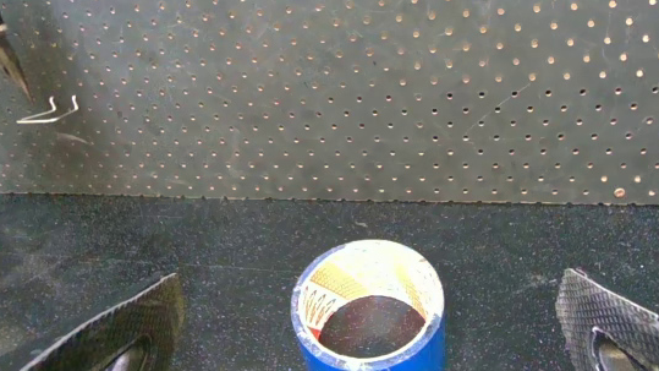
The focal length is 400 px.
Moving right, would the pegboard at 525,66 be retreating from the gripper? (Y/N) Y
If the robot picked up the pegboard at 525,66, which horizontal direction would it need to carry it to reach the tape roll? Left
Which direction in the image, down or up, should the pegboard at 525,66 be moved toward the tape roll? Down
